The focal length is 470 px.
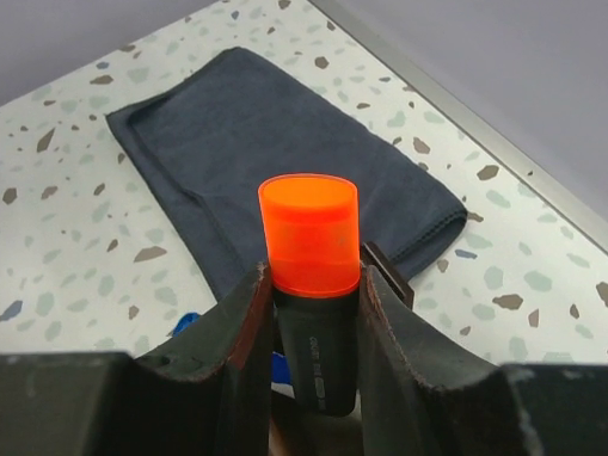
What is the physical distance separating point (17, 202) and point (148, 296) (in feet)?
0.58

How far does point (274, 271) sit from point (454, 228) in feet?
0.84

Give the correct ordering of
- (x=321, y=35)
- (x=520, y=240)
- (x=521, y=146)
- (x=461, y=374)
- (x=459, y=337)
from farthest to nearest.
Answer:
1. (x=321, y=35)
2. (x=521, y=146)
3. (x=520, y=240)
4. (x=459, y=337)
5. (x=461, y=374)

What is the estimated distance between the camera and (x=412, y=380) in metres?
0.06

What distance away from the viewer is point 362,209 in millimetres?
363

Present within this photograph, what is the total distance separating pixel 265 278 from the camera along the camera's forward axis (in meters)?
0.13

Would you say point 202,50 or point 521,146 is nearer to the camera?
point 521,146

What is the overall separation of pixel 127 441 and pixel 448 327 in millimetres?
314

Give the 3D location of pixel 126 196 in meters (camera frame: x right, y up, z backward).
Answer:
(-0.160, 0.029, -0.427)

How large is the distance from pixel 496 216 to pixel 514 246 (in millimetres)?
29

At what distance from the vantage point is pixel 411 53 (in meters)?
0.48

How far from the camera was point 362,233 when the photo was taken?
0.35 metres

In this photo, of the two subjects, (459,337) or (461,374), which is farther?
(459,337)

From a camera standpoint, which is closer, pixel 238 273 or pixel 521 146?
pixel 238 273

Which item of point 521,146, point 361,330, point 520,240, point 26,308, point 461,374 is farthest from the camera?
point 521,146

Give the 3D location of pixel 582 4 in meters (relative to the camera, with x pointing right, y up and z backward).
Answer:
(0.179, 0.144, -0.290)

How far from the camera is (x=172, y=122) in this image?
450 mm

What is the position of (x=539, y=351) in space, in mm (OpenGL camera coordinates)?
(158, -83, -310)

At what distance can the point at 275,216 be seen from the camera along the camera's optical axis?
4.71 inches

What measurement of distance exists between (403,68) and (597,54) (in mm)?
199

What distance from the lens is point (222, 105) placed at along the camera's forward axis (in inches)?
17.81

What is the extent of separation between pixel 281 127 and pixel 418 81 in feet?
0.48

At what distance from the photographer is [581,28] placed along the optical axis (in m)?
0.30
